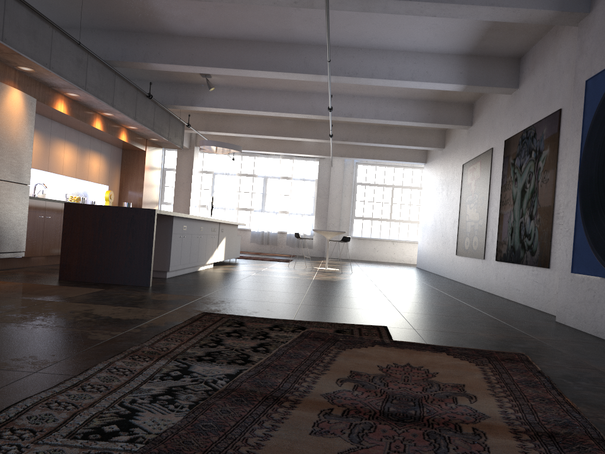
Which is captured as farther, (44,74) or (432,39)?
(432,39)

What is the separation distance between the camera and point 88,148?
1039cm

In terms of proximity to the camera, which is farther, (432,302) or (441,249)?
(441,249)

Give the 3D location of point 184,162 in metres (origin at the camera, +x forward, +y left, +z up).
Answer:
(17.38, 4.66, 2.53)

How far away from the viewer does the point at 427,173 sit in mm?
16955

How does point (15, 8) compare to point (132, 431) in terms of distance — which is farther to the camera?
point (15, 8)

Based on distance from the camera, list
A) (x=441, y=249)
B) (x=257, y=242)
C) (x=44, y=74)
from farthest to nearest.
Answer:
(x=257, y=242) > (x=441, y=249) > (x=44, y=74)

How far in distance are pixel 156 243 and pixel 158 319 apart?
3532 mm

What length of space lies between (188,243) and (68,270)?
7.36ft

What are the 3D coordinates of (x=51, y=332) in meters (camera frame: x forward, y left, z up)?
(3.49, 1.82, -0.63)

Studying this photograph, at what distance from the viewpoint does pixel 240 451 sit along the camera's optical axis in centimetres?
177

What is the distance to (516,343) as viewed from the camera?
438cm

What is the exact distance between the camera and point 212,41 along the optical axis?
8770 millimetres

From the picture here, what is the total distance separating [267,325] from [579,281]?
345 centimetres

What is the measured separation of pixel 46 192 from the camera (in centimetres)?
945

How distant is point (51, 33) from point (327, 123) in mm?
8440

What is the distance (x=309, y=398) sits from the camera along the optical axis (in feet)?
7.73

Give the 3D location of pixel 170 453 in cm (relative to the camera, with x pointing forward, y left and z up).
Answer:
(169, 50, -70)

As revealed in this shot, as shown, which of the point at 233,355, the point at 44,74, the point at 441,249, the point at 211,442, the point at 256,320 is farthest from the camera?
the point at 441,249

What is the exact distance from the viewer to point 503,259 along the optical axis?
876 centimetres

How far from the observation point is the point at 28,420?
191 cm

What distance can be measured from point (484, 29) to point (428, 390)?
21.4 ft

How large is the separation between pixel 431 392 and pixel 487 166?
821 centimetres
